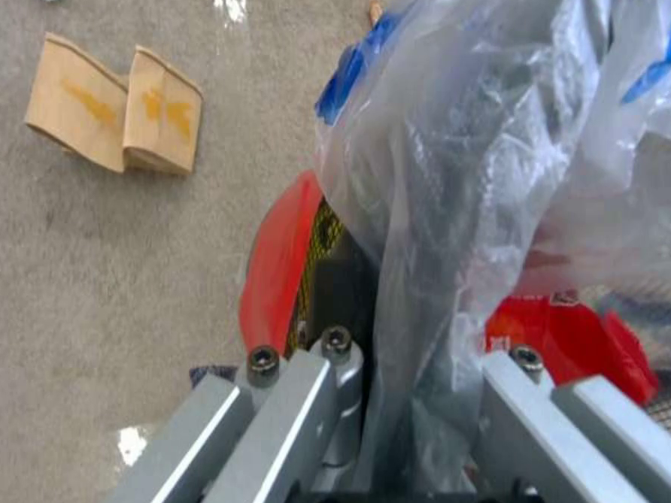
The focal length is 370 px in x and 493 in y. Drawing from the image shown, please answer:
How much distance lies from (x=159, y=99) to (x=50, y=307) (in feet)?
0.636

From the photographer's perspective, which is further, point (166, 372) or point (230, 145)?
point (230, 145)

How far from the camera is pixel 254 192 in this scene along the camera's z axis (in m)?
0.441

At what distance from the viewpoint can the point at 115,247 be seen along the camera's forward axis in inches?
15.39

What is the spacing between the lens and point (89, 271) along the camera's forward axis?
1.251ft

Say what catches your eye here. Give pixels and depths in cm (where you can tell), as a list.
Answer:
- folded brown cardboard scrap (116, 107): 36.6 cm
- liner (454, 209)

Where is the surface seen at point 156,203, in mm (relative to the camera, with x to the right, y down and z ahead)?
(-201, -41, 408)

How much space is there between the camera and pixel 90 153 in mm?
342

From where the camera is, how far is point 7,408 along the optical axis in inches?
13.67

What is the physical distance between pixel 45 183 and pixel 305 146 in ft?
0.932

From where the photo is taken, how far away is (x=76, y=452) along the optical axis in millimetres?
358

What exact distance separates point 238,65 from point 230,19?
0.150 ft

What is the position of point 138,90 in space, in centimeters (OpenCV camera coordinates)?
(-18.4, -11.3, 33.9)

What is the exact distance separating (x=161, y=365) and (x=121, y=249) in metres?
0.103

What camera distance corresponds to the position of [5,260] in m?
0.361

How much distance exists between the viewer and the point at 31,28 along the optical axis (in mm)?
392
